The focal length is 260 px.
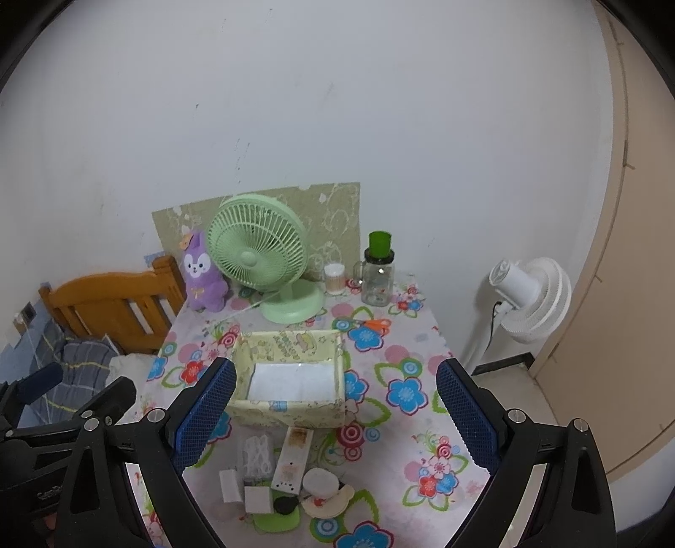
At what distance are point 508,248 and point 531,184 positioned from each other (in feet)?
0.805

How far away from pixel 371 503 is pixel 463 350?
93.3cm

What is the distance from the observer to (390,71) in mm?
440

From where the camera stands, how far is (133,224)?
603mm

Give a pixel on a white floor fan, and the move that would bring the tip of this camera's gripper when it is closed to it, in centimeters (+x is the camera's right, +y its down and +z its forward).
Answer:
[527,295], offset (57.4, -1.7, 49.7)

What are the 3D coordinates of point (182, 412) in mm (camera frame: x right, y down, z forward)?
(-51, 42, 69)

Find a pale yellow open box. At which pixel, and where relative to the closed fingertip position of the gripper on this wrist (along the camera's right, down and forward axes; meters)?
(289, 374), offset (-0.093, 0.136, 0.366)

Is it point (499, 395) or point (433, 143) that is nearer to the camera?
point (433, 143)

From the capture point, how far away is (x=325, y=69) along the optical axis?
43.5cm

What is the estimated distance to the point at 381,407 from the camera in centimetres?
43.5

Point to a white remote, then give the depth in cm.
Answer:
[292, 459], 34.1 cm

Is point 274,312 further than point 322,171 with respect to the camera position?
Yes

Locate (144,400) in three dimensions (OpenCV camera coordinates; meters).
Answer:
(-0.434, 0.254, 0.433)

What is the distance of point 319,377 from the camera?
1.605ft

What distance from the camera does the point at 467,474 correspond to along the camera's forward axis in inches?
12.07

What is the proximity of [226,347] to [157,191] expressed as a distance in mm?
474

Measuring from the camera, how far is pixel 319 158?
0.573 m

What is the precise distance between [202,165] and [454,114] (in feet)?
2.153

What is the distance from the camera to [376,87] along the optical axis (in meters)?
0.467

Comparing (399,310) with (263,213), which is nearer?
(263,213)
